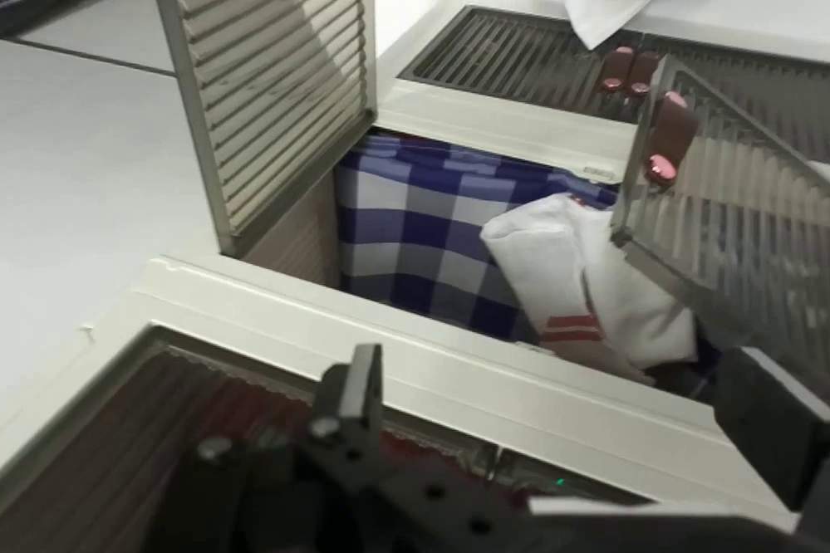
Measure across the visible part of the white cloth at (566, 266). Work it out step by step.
Physical span ≈ 16.1 cm
Opposite edges: (519, 207), (646, 366)
Span in the image = √((646 − 519)² + (366 − 207)²) = 203 px
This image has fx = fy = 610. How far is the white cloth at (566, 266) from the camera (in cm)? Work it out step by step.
Depth = focal length × physical span ÷ span in the image = 610 × 16.1 ÷ 203 = 48.4 cm
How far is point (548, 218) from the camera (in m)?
0.478
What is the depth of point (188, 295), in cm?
34.1
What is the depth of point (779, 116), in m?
0.508
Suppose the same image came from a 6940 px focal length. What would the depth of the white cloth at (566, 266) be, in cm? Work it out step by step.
Depth = focal length × physical span ÷ span in the image = 6940 × 16.1 ÷ 203 = 550.4 cm
